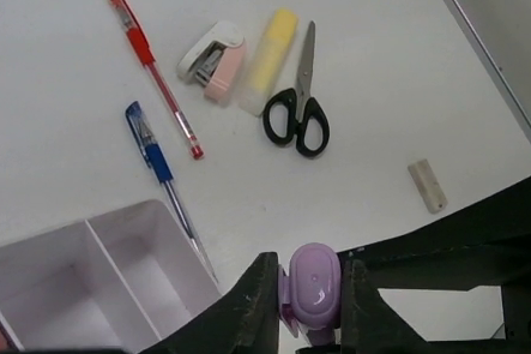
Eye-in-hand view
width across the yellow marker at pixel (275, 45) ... 2.5 cm
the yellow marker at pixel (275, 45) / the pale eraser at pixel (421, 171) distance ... 18.8 cm
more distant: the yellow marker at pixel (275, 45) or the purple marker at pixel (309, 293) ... The yellow marker
